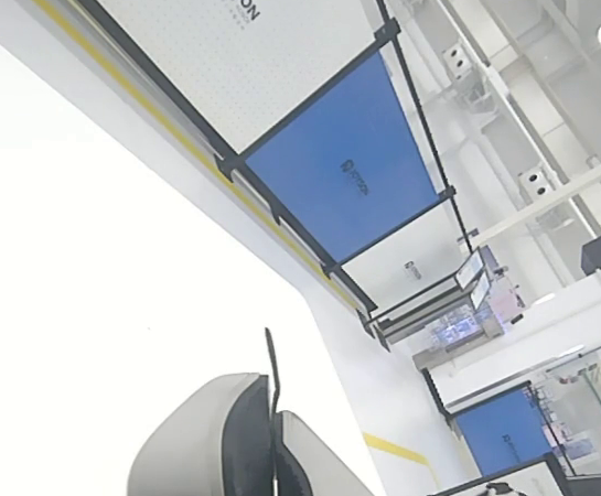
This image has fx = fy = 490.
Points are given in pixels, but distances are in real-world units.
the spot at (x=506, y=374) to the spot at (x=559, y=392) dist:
0.97 metres.
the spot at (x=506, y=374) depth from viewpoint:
3.10 metres.
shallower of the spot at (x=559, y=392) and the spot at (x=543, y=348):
The spot at (x=543, y=348).
